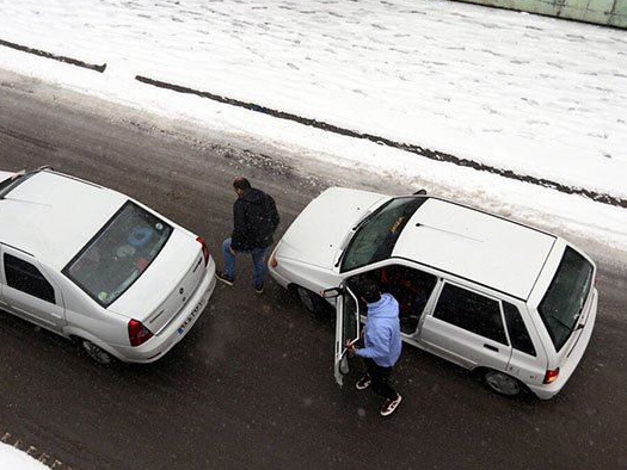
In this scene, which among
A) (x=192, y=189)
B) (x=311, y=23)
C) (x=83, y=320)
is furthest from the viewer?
(x=311, y=23)

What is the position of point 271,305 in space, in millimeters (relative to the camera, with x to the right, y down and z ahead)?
(-542, 917, 7443)

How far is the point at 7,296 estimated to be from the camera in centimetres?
659

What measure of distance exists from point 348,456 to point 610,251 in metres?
4.73

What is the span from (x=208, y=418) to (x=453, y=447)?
263 centimetres

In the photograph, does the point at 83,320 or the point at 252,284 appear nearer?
the point at 83,320

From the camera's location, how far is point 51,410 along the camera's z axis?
6302mm

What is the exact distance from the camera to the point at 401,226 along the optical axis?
662cm

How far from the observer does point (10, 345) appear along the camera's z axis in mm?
6874

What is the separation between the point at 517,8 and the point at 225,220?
324 inches

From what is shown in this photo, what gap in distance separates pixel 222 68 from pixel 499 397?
26.2 feet

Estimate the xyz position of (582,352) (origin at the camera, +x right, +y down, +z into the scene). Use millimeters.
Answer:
(2883, 1264, 6343)

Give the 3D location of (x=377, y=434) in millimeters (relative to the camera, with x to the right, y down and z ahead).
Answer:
(687, 2142, 6239)

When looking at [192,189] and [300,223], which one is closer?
[300,223]

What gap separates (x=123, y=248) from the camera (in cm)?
651

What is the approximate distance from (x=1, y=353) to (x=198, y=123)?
5.08m

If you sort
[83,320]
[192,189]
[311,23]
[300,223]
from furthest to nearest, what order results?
[311,23] > [192,189] > [300,223] > [83,320]

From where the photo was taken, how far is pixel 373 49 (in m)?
11.8

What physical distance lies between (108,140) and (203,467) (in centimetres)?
610

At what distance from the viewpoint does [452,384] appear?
6.63 metres

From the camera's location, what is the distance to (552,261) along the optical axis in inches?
242

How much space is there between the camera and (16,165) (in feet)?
30.7
